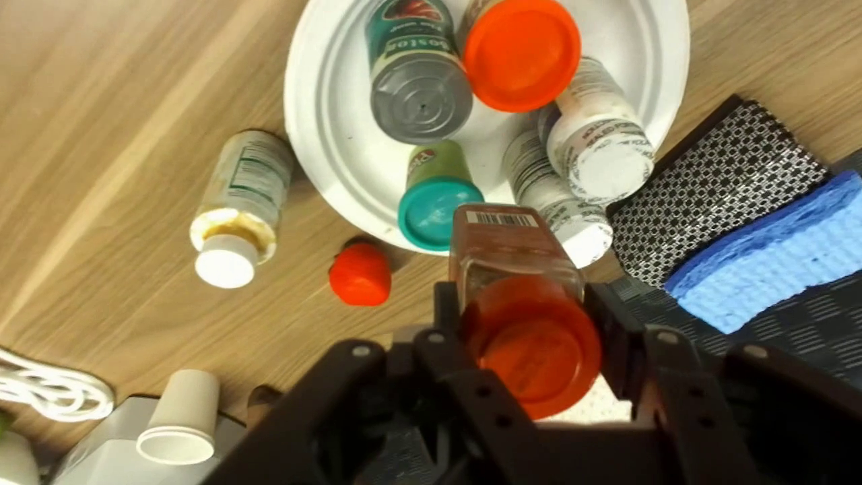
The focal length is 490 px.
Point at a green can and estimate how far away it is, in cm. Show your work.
Pixel: (420, 85)
Endpoints: (370, 74), (463, 68)
Size in the image = sqrt((463 - 370)^2 + (74 - 68)^2) = 93 px
Actual size ≈ 3.9 cm
Distance = focal length * actual size / size in the image = 490 * 3.9 / 93 = 20.5 cm
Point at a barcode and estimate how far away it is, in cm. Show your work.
Pixel: (477, 217)
Endpoints: (466, 216), (535, 221)
Size in the image = sqrt((535 - 466)^2 + (221 - 216)^2) = 69 px
Actual size ≈ 3.0 cm
Distance = focal length * actual size / size in the image = 490 * 3.0 / 69 = 21.3 cm
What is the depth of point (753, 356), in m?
0.116
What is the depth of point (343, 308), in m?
0.415
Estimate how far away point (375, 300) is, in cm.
34.5
